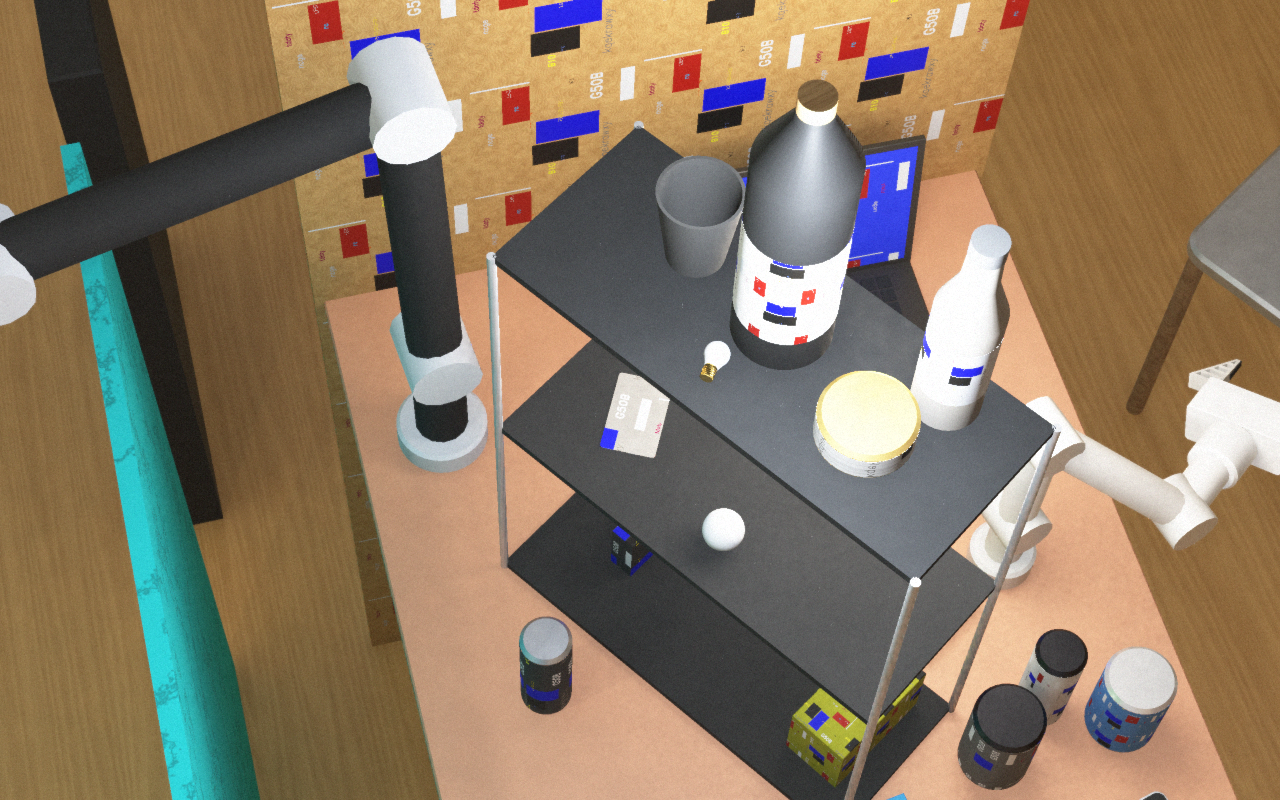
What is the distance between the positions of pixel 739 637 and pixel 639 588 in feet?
0.392

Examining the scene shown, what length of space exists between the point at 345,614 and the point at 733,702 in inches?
47.77

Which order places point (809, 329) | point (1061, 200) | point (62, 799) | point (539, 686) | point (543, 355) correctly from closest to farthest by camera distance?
point (809, 329)
point (539, 686)
point (543, 355)
point (62, 799)
point (1061, 200)

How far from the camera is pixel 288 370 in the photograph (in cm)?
368.4

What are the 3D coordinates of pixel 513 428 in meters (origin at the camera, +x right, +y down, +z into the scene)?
(-0.122, 0.027, 2.207)

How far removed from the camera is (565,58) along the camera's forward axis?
7.764 ft

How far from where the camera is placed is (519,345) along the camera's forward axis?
8.554 feet

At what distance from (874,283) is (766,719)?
0.558m

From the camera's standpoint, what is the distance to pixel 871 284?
2649 mm

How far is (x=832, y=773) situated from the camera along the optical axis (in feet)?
7.606

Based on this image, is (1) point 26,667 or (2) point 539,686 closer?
(2) point 539,686

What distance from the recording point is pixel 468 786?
7.669ft

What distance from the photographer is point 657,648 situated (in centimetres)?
241.2

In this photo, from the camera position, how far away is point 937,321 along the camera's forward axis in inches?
69.81

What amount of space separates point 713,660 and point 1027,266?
1613mm

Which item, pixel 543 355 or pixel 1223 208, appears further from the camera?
pixel 1223 208

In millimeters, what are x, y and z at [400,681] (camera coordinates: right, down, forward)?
(-357, 419, 3417)
